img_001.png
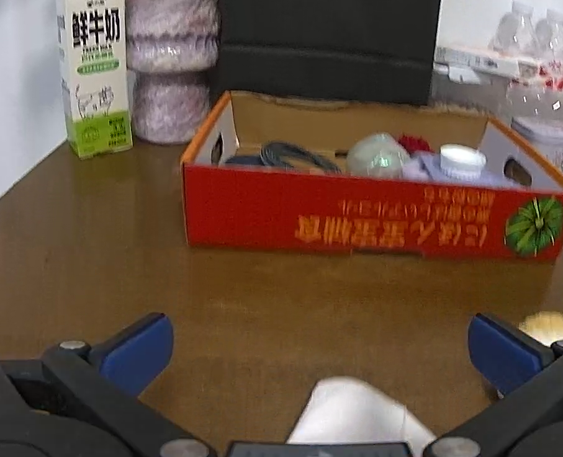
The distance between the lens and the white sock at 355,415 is 21.2 cm.
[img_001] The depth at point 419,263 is 36.0 cm.
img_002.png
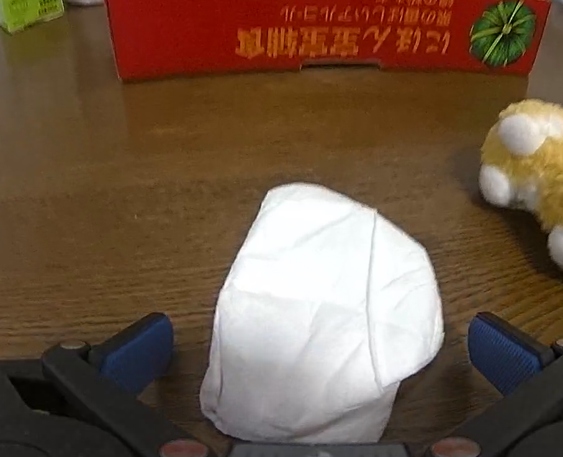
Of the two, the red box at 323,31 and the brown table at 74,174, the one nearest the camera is the brown table.
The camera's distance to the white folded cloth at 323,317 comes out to 15.2 cm.
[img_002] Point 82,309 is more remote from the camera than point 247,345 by 2.7 cm.
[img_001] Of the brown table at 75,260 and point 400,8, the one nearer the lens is the brown table at 75,260.
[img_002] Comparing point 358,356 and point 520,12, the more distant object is point 520,12.
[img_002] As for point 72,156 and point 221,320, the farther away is point 72,156.
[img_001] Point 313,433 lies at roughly 20.5 cm from the camera.
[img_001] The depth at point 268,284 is 33.0 cm.
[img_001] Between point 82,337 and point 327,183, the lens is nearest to point 82,337.
